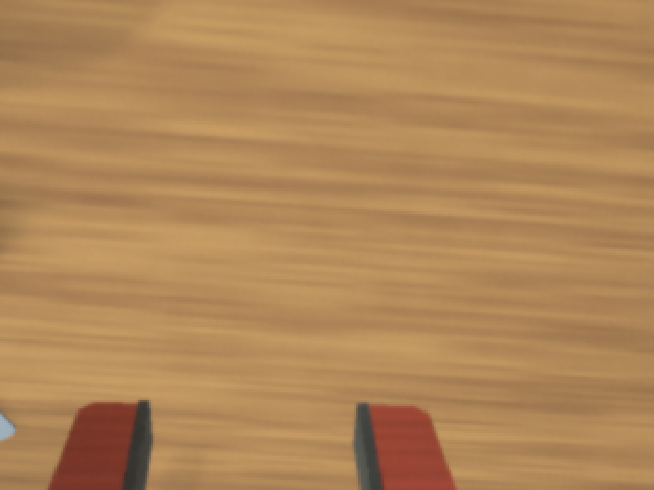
I'm wondering how far the spot at pixel (432, 296) is from the spot at pixel (351, 36). (in centimeters)
~7.2 cm.
I'm wondering how far the spot at pixel (210, 430) is from the spot at pixel (499, 461). (in centimeters)
~8.6 cm.
I'm wondering how far the spot at pixel (78, 53) is from the spot at pixel (468, 300). (in centimeters)
~11.4 cm.
the spot at pixel (468, 300) further than 49 cm from cam
Reply YES or NO.
NO.
Estimate depth: the spot at pixel (351, 36). (in centimeters)
~16.5 cm.
